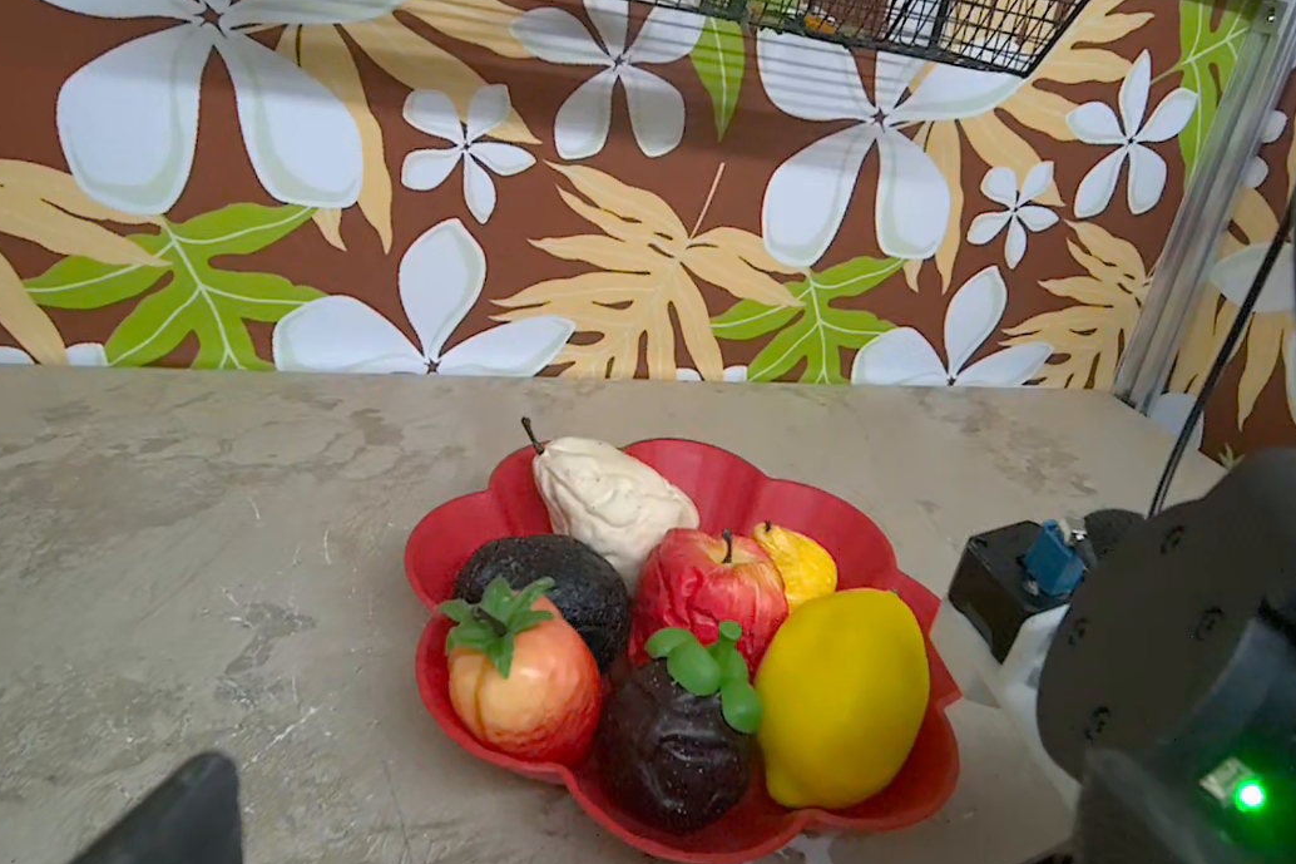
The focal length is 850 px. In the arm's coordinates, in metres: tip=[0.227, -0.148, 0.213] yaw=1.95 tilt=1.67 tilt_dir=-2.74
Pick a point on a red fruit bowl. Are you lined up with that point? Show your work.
Red fruit bowl: at (733, 497)
Where the gripper would land if it went straight down: below the picture
Gap right in the picture ≈ 0.080 m
Gap up in the picture ≈ 0.354 m
Picture right, in the arm's axes = (cos(yaw), sin(yaw)) = (cos(1.95), sin(1.95)) = (-0.370, 0.929)
Picture up, in the arm's axes = (-sin(yaw), cos(yaw)) = (-0.929, -0.370)
Move = gap right × picture right + gap up × picture up = 0.080 × (-0.370, 0.929) + 0.354 × (-0.929, -0.370) = (-0.358, -0.057) m
Target = tip + move = (0.227, -0.148) + (-0.358, -0.057) = (-0.131, -0.205) m
Length of the move = √((-0.358)² + (-0.057)²) = 0.363 m
Lined up (within 0.02 m)? 0.363 ≥ 0.02, so no
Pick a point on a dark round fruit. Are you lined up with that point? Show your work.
Dark round fruit: at (592, 596)
Where the gripper would land if it went straight down: below the picture
Gap right in the picture ≈ 0.003 m
Gap up in the picture ≈ 0.237 m
Picture right, in the arm's axes = (cos(yaw), sin(yaw)) = (cos(1.95), sin(1.95)) = (-0.370, 0.929)
Picture up, in the arm's axes = (-sin(yaw), cos(yaw)) = (-0.929, -0.370)
Move = gap right × picture right + gap up × picture up = 0.003 × (-0.370, 0.929) + 0.237 × (-0.929, -0.370) = (-0.221, -0.085) m
Target = tip + move = (0.227, -0.148) + (-0.221, -0.085) = (0.006, -0.233) m
Length of the move = √((-0.221)² + (-0.085)²) = 0.237 m
Lined up (within 0.02 m)? 0.237 ≥ 0.02, so no
